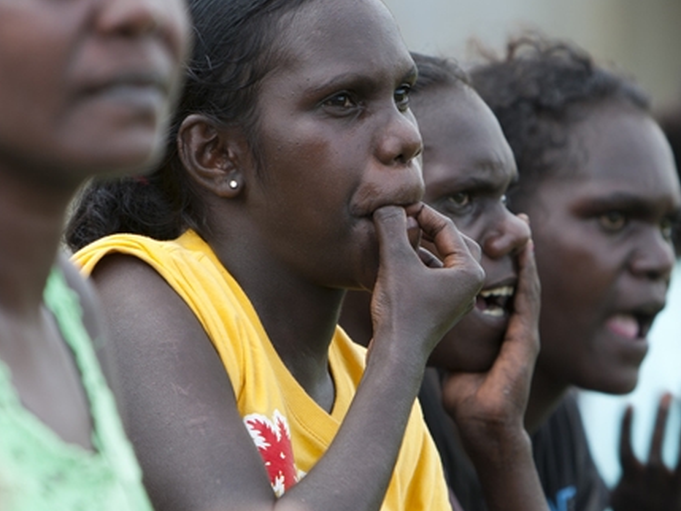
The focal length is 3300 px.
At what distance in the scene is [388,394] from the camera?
184 inches

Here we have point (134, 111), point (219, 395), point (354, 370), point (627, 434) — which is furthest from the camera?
point (627, 434)

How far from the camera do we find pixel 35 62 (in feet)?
11.1

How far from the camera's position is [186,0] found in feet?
18.6

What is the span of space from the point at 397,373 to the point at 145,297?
41 cm

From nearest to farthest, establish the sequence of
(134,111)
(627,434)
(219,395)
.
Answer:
1. (134,111)
2. (219,395)
3. (627,434)

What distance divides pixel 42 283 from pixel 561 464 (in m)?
3.64

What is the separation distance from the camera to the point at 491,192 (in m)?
6.33

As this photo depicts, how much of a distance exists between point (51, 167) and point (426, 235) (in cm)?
205

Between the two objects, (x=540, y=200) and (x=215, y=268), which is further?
(x=540, y=200)

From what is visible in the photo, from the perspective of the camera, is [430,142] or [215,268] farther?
[430,142]

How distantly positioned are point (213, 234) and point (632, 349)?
170cm

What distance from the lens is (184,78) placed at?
5474 millimetres

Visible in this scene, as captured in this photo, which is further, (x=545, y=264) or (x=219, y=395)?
(x=545, y=264)

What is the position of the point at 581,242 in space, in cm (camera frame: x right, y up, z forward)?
(52, 3, 710)

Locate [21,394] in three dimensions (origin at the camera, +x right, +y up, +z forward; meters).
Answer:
(-0.34, -0.15, 3.55)

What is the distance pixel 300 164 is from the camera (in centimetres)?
520

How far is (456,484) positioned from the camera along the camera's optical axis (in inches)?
260

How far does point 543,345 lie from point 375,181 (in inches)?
71.9

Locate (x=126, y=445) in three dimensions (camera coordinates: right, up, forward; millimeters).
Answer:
(-253, -224, 3912)

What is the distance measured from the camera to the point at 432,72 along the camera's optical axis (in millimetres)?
6463

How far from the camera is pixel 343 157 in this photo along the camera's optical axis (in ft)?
17.0

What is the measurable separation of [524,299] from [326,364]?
67 cm
